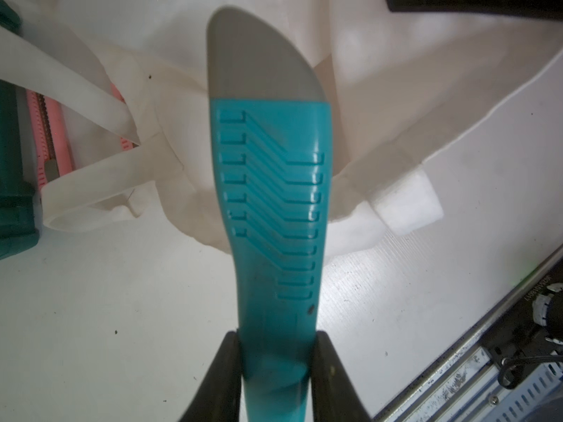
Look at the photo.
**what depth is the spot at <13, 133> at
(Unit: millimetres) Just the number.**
221

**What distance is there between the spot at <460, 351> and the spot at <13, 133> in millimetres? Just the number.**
548

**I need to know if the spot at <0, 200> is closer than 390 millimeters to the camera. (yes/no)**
yes

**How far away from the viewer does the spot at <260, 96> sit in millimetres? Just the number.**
61

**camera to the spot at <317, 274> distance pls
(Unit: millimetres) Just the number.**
74

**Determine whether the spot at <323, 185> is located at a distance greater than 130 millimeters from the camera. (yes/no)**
no

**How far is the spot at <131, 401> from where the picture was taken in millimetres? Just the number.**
268

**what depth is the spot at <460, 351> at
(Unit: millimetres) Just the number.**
305

